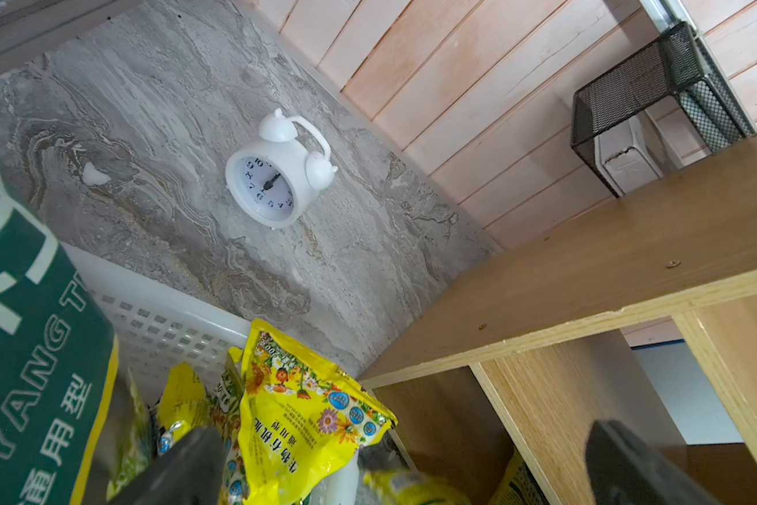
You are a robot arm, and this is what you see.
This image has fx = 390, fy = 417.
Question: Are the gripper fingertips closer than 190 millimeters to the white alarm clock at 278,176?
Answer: No.

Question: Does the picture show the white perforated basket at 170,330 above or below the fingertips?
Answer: Above.

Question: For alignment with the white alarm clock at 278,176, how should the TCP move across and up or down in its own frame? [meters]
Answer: Left 0.13 meters, down 0.05 meters.

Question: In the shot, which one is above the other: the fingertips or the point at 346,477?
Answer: The fingertips.

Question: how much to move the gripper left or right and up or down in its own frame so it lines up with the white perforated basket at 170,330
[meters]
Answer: Left 0.15 meters, down 0.09 meters.

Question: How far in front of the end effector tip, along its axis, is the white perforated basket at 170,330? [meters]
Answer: About 0.13 meters.

